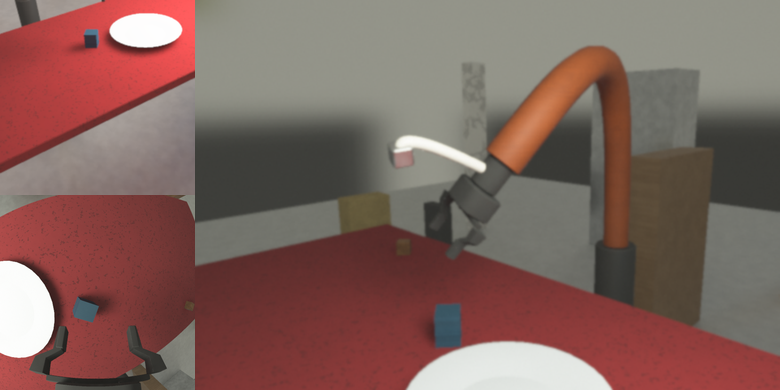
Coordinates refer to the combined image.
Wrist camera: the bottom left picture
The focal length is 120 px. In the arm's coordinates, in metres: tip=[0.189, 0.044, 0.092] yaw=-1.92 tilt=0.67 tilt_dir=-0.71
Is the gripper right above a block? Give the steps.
Block: at (84, 309)
Going straight down, the gripper lands at: (82, 307)
Offset right in the picture ≈ 0.005 m
Offset up in the picture ≈ -0.006 m
Picture right, in the arm's axes = (cos(yaw), sin(yaw)) = (cos(-1.92), sin(-1.92)) = (-0.342, -0.940)
Picture up, in the arm's axes = (-sin(yaw), cos(yaw)) = (0.940, -0.342)
Move = offset right · picture right + offset up · picture up = 0.005 · (-0.342, -0.940) + (-0.006) · (0.940, -0.342) = (-0.007, -0.003) m
Goal = tip + move = (0.189, 0.044) + (-0.007, -0.003) = (0.182, 0.041) m
Distance to move = √((-0.007)² + (-0.003)²) = 0.008 m
Lined up (within 0.02 m)? 0.008 < 0.02, so yes
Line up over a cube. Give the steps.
Cube: at (189, 306)
Going straight down, the gripper lands at: (82, 307)
Offset right in the picture ≈ 0.414 m
Offset up in the picture ≈ -0.043 m
Picture right, in the arm's axes = (cos(yaw), sin(yaw)) = (cos(-1.92), sin(-1.92)) = (-0.342, -0.940)
Picture up, in the arm's axes = (-sin(yaw), cos(yaw)) = (0.940, -0.342)
Move = offset right · picture right + offset up · picture up = 0.414 · (-0.342, -0.940) + (-0.043) · (0.940, -0.342) = (-0.182, -0.374) m
Goal = tip + move = (0.189, 0.044) + (-0.182, -0.374) = (0.007, -0.330) m
Distance to move = √((-0.182)² + (-0.374)²) = 0.416 m
Already lined up (within 0.02 m)? 0.416 ≥ 0.02, so no
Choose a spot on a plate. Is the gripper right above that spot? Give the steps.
Plate: at (12, 309)
Going straight down, the gripper lands at: (82, 307)
Offset right in the picture ≈ -0.160 m
Offset up in the picture ≈ -0.011 m
Picture right, in the arm's axes = (cos(yaw), sin(yaw)) = (cos(-1.92), sin(-1.92)) = (-0.342, -0.940)
Picture up, in the arm's axes = (-sin(yaw), cos(yaw)) = (0.940, -0.342)
Move = offset right · picture right + offset up · picture up = -0.160 · (-0.342, -0.940) + (-0.011) · (0.940, -0.342) = (0.044, 0.154) m
Goal = tip + move = (0.189, 0.044) + (0.044, 0.154) = (0.233, 0.198) m
Distance to move = √(0.044² + 0.154²) = 0.160 m
Lined up (within 0.02 m)? 0.160 ≥ 0.02, so no
